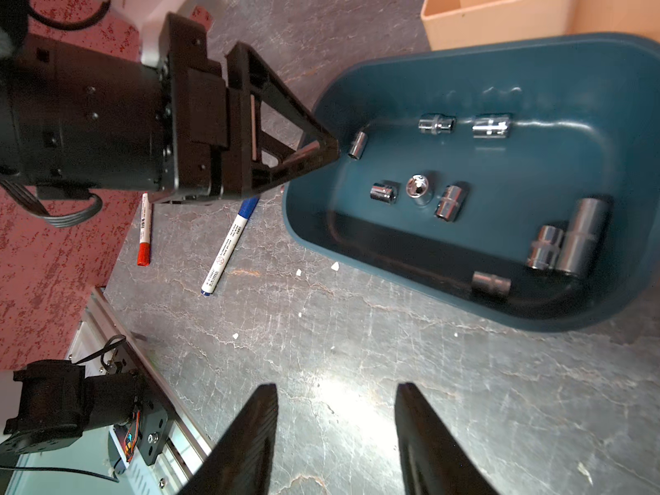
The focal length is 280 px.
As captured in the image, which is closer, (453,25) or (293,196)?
(453,25)

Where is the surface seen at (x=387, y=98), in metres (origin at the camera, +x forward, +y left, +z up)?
(0.272, -0.056, 0.137)

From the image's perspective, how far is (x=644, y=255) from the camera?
125mm

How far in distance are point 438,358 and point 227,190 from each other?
0.647 feet

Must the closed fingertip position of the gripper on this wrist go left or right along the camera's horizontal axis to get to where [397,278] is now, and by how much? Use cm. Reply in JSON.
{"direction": "right", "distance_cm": 4.5}

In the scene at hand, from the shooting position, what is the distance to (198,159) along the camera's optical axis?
0.117 m

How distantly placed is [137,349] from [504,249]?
1.769ft

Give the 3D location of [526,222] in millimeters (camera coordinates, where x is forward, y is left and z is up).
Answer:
(210, -149, 18)

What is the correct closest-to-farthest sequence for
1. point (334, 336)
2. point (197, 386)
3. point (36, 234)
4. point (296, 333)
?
point (334, 336) → point (296, 333) → point (197, 386) → point (36, 234)

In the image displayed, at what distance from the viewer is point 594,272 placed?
0.175 meters

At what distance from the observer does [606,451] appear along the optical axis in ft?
0.543

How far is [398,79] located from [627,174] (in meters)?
0.175

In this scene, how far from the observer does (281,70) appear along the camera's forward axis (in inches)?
16.85

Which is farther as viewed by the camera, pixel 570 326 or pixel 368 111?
pixel 368 111

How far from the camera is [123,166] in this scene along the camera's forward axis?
12.6cm

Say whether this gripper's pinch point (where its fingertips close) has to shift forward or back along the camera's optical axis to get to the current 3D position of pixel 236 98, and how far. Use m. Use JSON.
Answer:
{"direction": "forward", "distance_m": 0.032}

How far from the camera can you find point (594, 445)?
16.9 cm

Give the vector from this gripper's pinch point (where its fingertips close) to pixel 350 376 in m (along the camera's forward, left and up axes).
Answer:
(0.163, -0.018, -0.062)

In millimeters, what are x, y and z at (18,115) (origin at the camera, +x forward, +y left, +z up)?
(101, 113, 45)

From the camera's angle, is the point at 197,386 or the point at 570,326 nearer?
the point at 570,326

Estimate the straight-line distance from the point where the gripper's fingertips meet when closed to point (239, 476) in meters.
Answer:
0.039

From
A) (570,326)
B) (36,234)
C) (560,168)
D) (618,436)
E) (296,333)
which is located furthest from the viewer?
(36,234)

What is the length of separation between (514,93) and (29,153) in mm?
286

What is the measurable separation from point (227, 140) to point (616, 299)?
19.3 cm

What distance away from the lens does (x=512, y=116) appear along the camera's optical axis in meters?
0.226

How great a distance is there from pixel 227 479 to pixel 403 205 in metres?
0.242

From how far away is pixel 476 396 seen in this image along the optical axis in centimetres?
20.5
